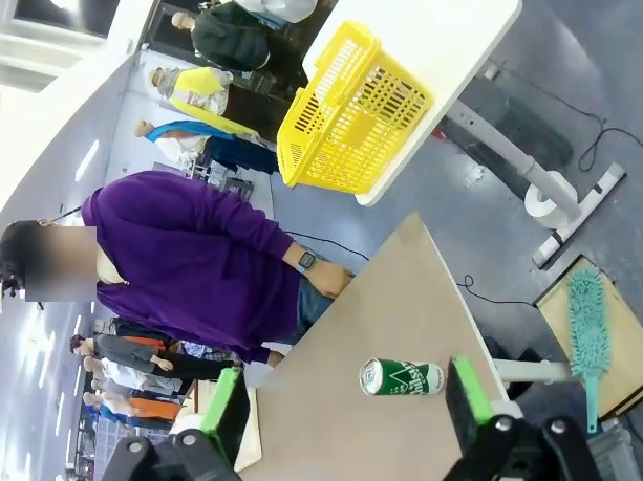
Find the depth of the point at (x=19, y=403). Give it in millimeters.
It's roughly 2959 millimeters from the lens.
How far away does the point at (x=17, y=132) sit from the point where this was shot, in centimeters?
It's about 275.0 centimeters away.
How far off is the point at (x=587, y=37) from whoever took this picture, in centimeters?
Maybe 115.6 centimeters.
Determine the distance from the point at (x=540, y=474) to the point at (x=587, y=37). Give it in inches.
Estimated: 70.1 inches.
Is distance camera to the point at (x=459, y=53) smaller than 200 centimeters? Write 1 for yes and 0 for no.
1
